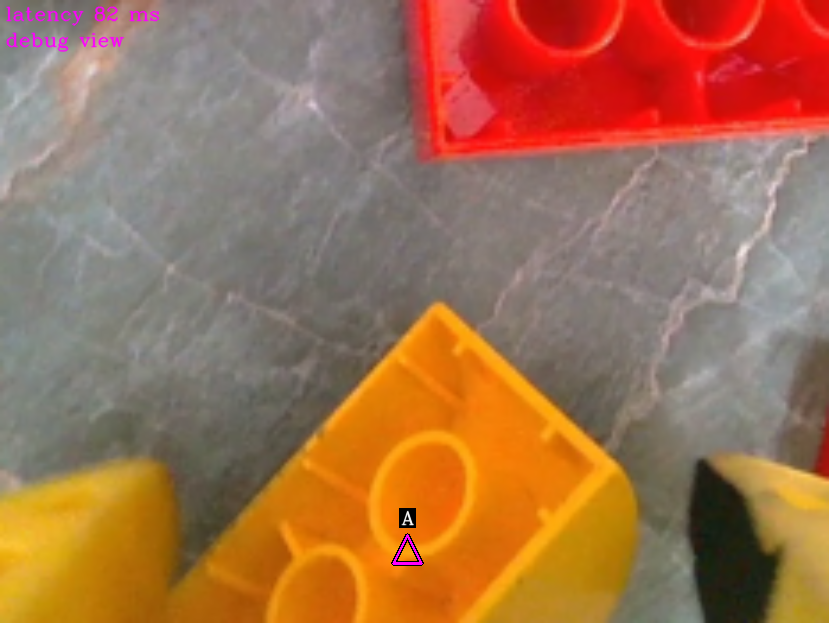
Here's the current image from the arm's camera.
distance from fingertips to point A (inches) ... 0.5
